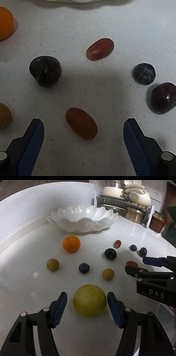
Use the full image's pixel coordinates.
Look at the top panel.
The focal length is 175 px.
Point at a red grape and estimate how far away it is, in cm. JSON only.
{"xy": [81, 123], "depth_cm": 12.8}
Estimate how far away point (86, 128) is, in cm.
12.6
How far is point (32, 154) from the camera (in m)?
0.09
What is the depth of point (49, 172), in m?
0.12
